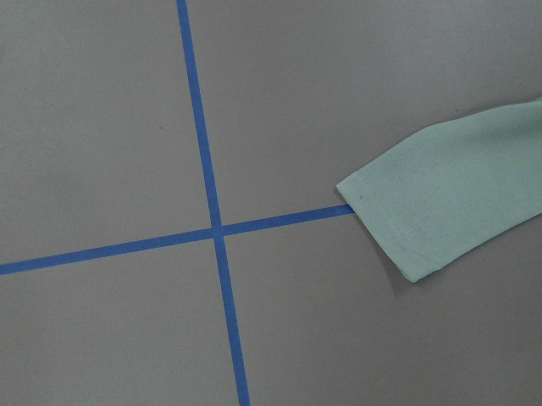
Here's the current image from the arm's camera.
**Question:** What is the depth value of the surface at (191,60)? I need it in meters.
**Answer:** ~0.407 meters

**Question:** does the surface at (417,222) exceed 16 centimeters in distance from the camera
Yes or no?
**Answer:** yes

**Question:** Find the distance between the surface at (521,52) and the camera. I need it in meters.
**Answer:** ~0.406 meters

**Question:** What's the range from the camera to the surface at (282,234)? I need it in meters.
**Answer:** ~0.384 meters

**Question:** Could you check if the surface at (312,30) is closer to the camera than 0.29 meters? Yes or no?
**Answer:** no

